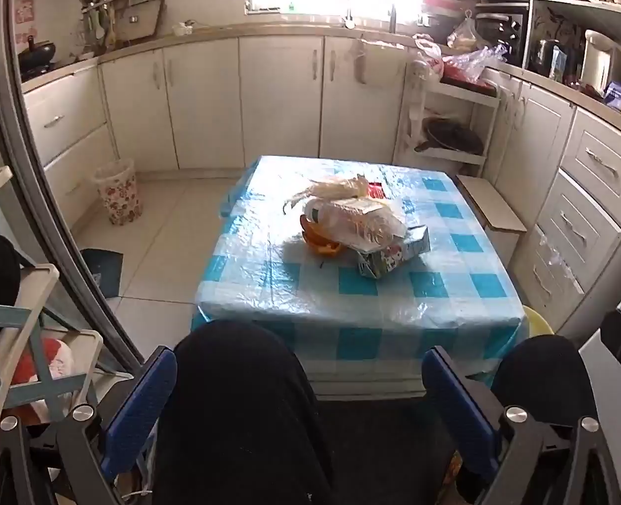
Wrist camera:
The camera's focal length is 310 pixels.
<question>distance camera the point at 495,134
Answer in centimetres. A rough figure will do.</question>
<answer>about 106 centimetres</answer>
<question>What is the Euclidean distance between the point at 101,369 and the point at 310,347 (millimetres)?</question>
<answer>about 493 millimetres</answer>
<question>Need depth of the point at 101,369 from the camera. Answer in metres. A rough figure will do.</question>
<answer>about 0.52 metres</answer>
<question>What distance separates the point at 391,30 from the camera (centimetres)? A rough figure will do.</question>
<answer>about 135 centimetres</answer>
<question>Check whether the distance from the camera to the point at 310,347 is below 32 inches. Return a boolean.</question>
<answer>true</answer>
